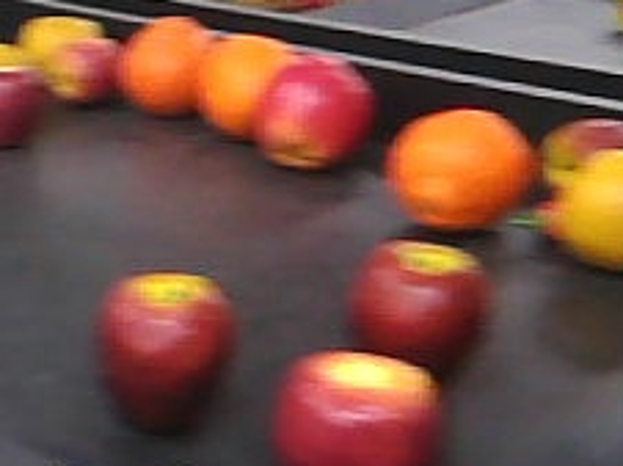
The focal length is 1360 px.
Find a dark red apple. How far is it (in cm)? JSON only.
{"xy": [417, 307], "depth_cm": 72.2}
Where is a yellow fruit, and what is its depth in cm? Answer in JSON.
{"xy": [613, 210], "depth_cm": 89.8}
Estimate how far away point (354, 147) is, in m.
1.145
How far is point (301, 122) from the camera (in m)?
1.122
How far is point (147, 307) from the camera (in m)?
0.695
